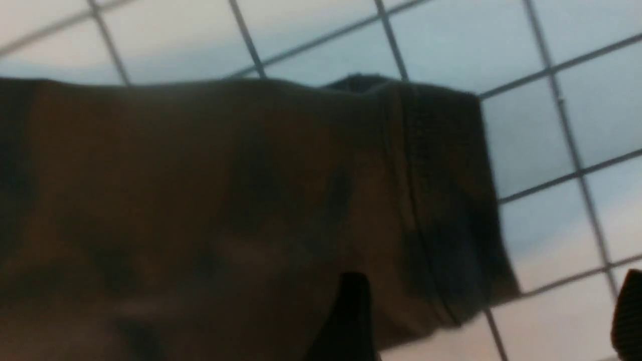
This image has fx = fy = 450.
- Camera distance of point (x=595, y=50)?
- Close to 6.1 in.
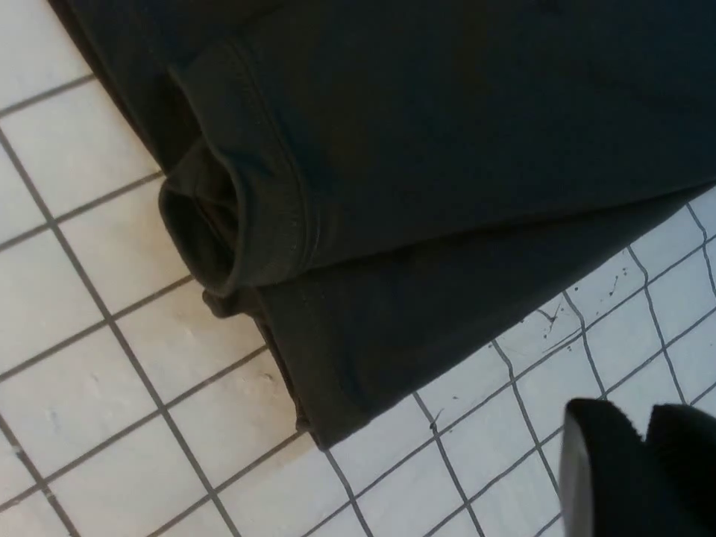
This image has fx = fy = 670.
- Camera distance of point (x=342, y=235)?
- Close to 8.5 in.
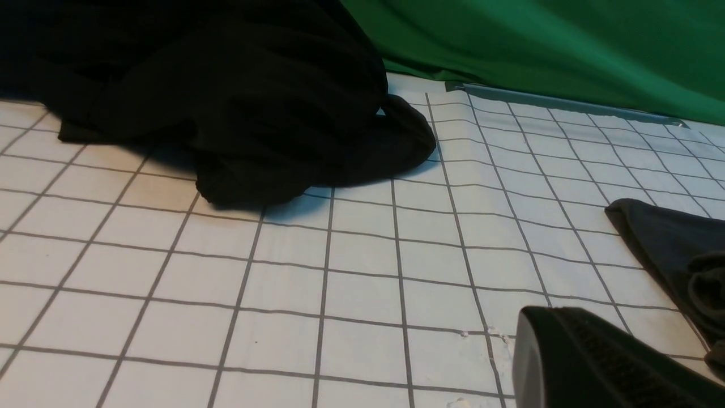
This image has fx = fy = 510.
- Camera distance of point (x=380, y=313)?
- Close to 11.9 in.
